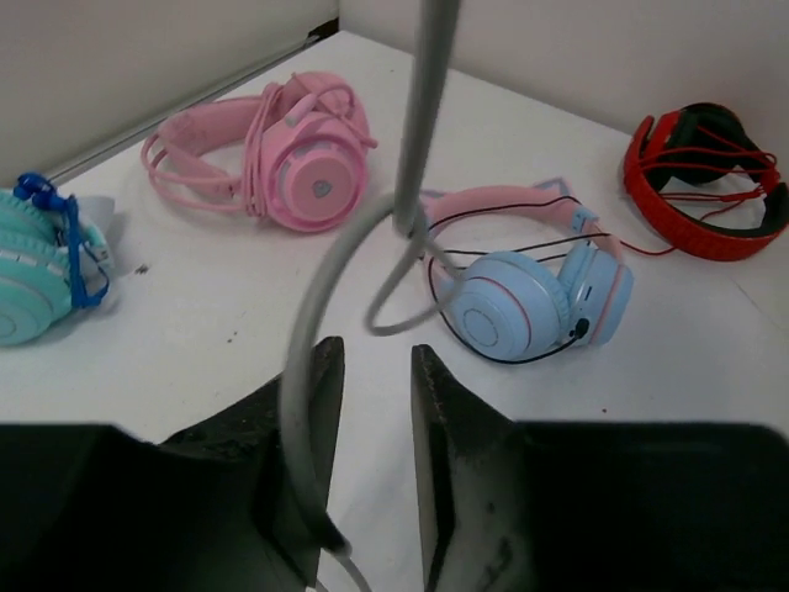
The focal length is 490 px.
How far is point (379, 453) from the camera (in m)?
0.33
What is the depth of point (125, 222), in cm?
44.3
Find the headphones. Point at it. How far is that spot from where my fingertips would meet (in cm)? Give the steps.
Where the fingertips would meet: at (374, 354), depth ≈ 14.9 cm
Headphones: at (697, 142), depth ≈ 51.4 cm
Ahead = object depth − fingertip depth = 51.4 − 14.9 = 36.5 cm
Right of the fingertips ≈ 33.1 cm
Down from the fingertips ≈ -18.6 cm
Total distance = √(ahead² + right² + down²) = √(36.5² + 33.1² + (-18.6)²) = 52.7 cm
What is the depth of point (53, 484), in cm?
3.2
